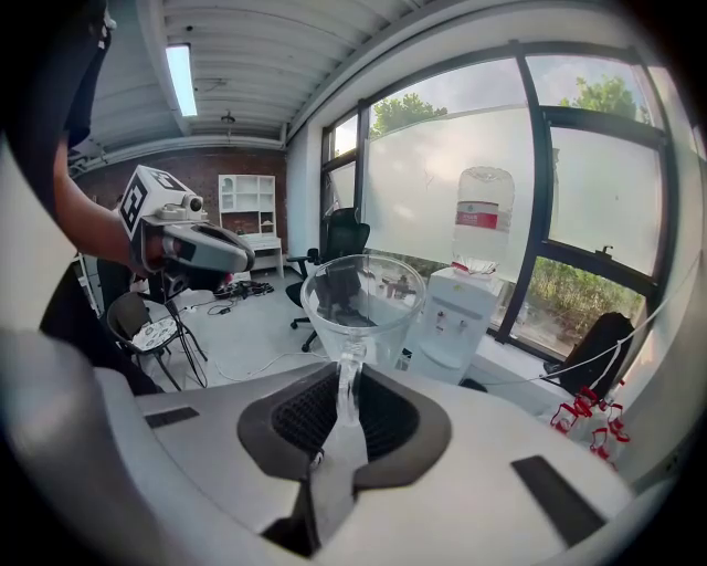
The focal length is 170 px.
- What's the z-distance of the point at (482, 310) from the camera in m? Reply in plain English.
- Roughly 0.58 meters from the viewpoint.
- How far is the point at (333, 216) from me, looking through this camera in m? Reply in plain English.
- Roughly 1.57 meters from the viewpoint.
- Find the dispenser. Give the pixel, then the depth in m.
- (455, 320), 0.70 meters
